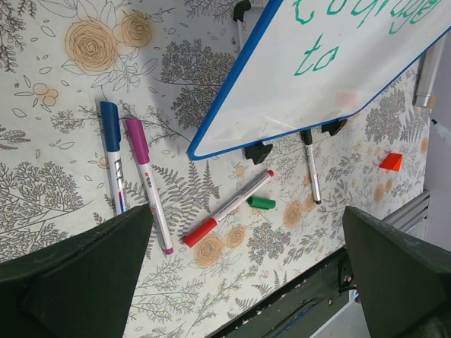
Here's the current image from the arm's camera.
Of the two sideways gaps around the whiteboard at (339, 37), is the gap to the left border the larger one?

yes

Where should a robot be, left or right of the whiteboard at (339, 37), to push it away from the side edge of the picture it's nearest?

right

